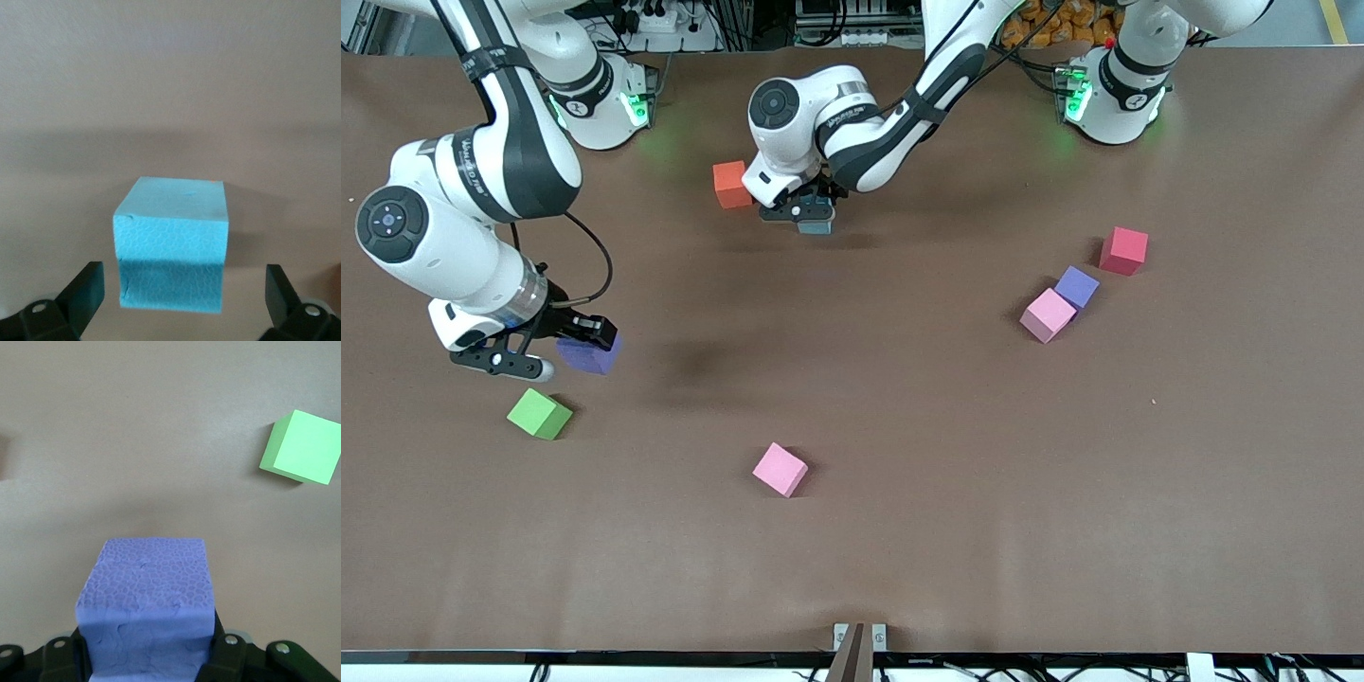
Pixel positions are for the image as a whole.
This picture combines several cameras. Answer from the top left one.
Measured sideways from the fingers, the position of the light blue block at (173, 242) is 0.005 m to the left.
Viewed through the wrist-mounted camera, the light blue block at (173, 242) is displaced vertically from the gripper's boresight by 0.029 m up.
